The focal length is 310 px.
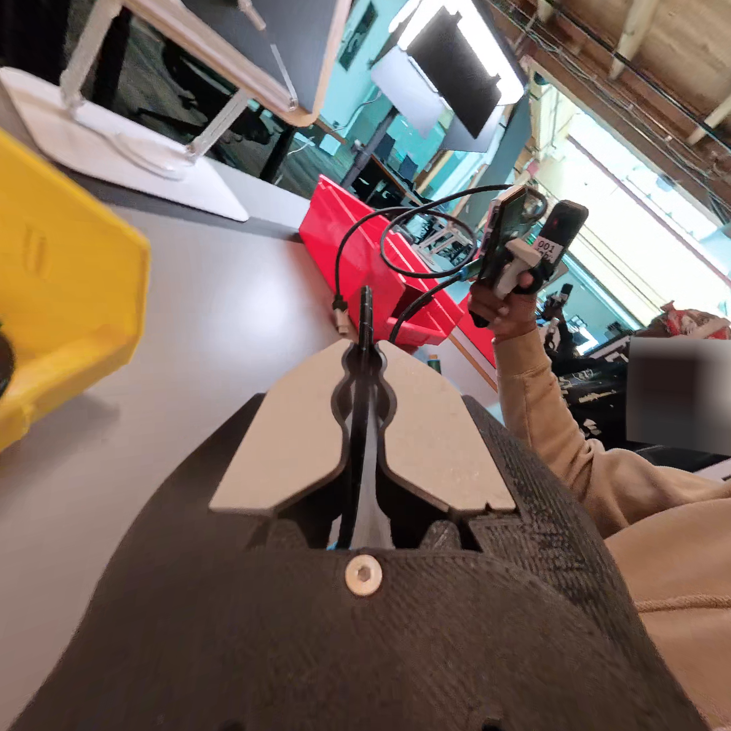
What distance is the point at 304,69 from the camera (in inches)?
15.57

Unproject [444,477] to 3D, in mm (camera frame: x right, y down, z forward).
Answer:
(18, 26, 70)

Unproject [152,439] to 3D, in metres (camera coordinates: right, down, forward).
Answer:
(-0.134, 0.046, 0.192)

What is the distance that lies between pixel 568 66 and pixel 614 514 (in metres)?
6.078

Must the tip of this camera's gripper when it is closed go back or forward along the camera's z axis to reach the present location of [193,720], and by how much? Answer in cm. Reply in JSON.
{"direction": "back", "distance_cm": 10.7}

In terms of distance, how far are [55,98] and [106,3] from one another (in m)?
0.145

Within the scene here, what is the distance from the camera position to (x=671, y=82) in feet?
11.420

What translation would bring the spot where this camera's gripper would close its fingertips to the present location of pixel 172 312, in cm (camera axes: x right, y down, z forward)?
(-16.7, -3.7, 12.1)

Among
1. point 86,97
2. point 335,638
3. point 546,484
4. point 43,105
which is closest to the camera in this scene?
point 335,638

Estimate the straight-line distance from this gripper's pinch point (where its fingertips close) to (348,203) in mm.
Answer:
533

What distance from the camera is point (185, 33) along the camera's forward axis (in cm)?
28.0

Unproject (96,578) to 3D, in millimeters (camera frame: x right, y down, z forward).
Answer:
(-123, 98, 141)

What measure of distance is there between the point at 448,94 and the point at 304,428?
63.3 centimetres

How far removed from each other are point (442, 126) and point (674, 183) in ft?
10.504

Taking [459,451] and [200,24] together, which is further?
[200,24]

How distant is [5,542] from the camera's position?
5.13 inches

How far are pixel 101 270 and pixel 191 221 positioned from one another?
0.262 meters

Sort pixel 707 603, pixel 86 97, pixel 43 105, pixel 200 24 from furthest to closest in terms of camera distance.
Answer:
1. pixel 86 97
2. pixel 43 105
3. pixel 200 24
4. pixel 707 603

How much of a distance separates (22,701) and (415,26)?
73.5cm

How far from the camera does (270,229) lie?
1.656 feet

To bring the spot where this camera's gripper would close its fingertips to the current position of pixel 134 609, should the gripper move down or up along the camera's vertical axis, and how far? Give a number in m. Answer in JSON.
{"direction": "down", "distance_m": 0.048}

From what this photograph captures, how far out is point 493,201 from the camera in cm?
31.5

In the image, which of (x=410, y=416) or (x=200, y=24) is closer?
(x=410, y=416)

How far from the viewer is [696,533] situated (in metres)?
0.296

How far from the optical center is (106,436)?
0.583 feet

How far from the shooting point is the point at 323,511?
7.2 cm

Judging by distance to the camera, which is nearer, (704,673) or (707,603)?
(704,673)
